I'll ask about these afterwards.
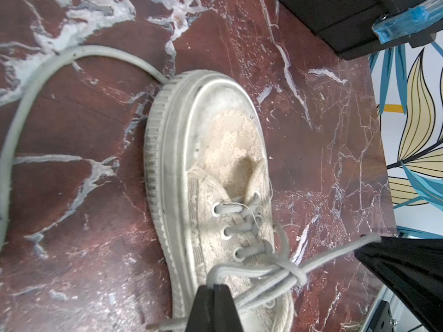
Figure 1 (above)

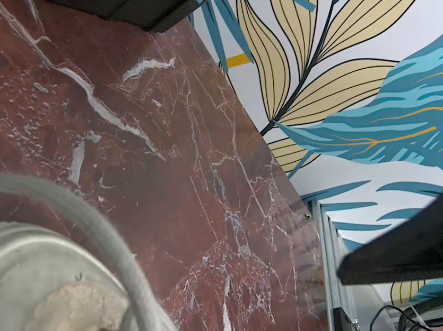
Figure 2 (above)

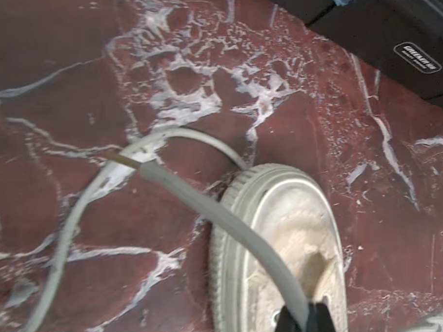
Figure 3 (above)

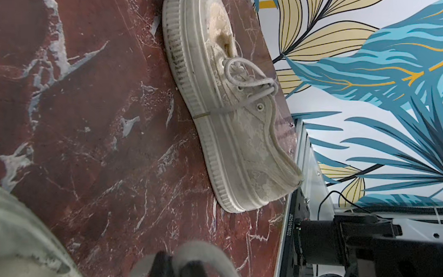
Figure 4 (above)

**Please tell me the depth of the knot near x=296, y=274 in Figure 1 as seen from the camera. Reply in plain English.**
The distance from the camera to the knot near x=296, y=274 in Figure 1 comes out to 132 millimeters.

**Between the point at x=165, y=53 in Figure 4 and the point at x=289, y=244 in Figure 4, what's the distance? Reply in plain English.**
The 3D distance between the point at x=165, y=53 in Figure 4 and the point at x=289, y=244 in Figure 4 comes to 357 millimeters.

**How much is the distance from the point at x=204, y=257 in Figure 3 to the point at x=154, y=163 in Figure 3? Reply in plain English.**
The Euclidean distance from the point at x=204, y=257 in Figure 3 to the point at x=154, y=163 in Figure 3 measures 71 millimeters.

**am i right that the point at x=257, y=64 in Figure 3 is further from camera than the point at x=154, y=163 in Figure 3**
Yes

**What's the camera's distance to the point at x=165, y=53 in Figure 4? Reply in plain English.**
The point at x=165, y=53 in Figure 4 appears at a camera distance of 286 millimeters.

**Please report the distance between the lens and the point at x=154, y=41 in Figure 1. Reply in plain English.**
Measured from the camera, the point at x=154, y=41 in Figure 1 is 181 millimeters away.

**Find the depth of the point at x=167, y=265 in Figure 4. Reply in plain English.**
The point at x=167, y=265 in Figure 4 appears at a camera distance of 88 millimeters.

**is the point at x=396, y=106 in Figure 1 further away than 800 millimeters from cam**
No

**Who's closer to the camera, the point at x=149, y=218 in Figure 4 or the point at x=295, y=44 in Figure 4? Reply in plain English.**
When the point at x=149, y=218 in Figure 4 and the point at x=295, y=44 in Figure 4 are compared by distance to the camera, the closer is the point at x=149, y=218 in Figure 4.

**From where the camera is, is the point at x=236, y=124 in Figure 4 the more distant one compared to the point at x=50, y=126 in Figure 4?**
Yes

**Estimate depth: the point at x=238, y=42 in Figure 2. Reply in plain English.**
The scene depth at the point at x=238, y=42 in Figure 2 is 587 millimeters.

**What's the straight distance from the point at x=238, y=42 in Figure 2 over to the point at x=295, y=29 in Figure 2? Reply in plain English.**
The estimated distance from the point at x=295, y=29 in Figure 2 to the point at x=238, y=42 in Figure 2 is 84 millimeters.

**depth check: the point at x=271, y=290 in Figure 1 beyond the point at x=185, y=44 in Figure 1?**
No

